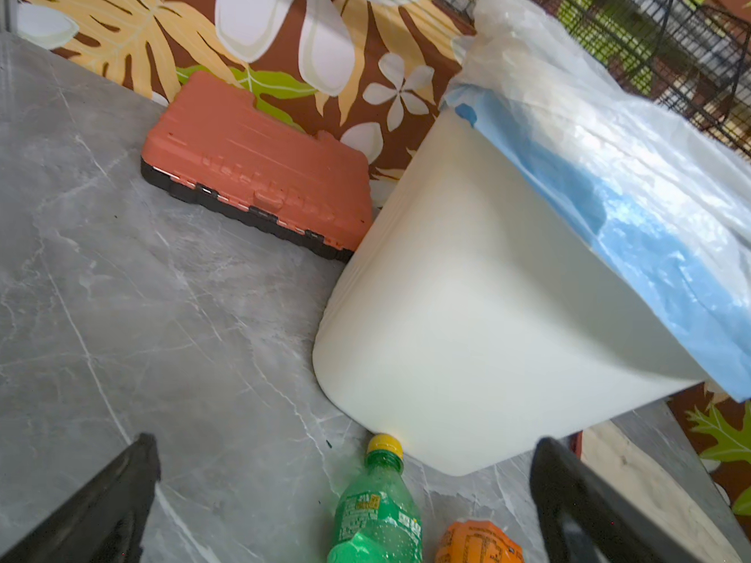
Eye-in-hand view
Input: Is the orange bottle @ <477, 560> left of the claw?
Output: no
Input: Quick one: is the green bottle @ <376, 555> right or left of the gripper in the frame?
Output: right
